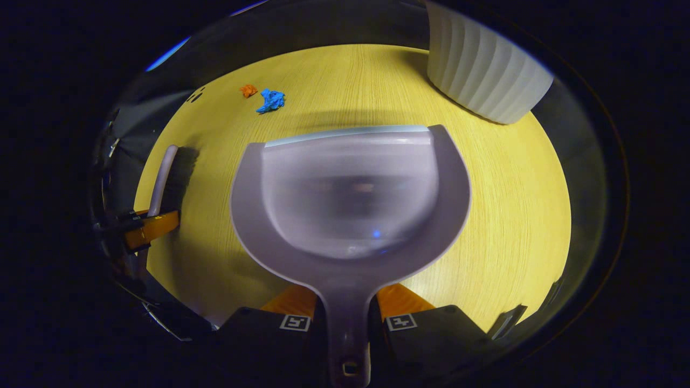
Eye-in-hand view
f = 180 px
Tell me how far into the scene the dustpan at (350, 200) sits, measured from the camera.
15.1 cm.
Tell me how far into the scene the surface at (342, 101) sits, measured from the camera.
19.4 cm.
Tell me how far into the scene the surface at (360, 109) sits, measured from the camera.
18.7 cm.
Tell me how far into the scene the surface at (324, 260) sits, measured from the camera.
13.5 cm.
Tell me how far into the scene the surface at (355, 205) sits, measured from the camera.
15.0 cm.
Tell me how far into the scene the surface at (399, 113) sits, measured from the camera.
17.9 cm.
